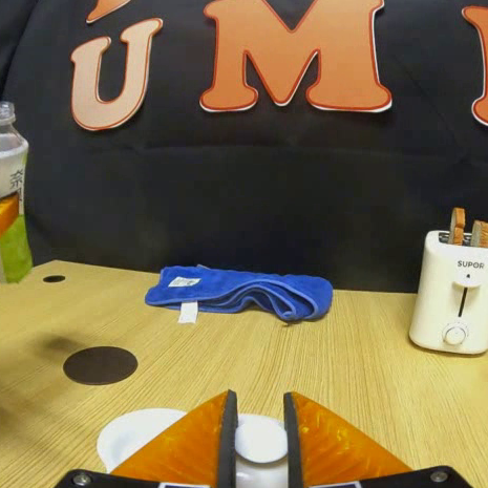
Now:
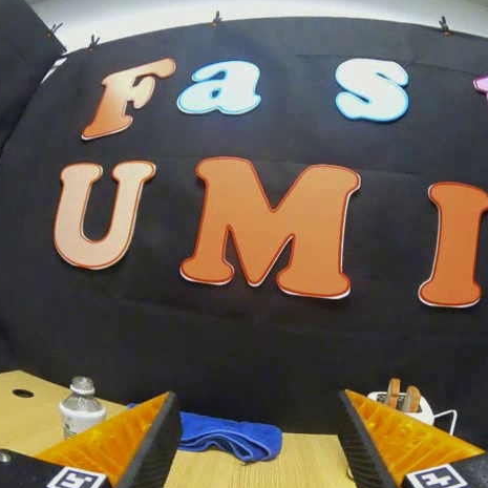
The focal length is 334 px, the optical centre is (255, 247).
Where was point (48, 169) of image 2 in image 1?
[59, 59]
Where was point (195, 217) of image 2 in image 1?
[210, 52]
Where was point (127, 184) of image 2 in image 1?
[136, 42]
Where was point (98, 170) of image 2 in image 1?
[106, 41]
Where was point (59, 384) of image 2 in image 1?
[92, 264]
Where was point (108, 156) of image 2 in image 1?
[114, 27]
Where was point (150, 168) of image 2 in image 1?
[157, 22]
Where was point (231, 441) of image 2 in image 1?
[271, 294]
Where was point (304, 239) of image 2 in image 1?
[331, 54]
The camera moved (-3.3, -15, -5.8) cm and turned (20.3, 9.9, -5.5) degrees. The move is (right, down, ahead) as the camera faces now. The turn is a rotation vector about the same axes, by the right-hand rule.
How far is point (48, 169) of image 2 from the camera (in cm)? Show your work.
Match in image 1: (59, 59)
Lens distortion: too large to triangulate
Depth ≈ 78.9 cm
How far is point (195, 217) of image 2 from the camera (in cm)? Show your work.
Match in image 1: (210, 52)
Lens distortion: too large to triangulate
Depth ≈ 70.7 cm
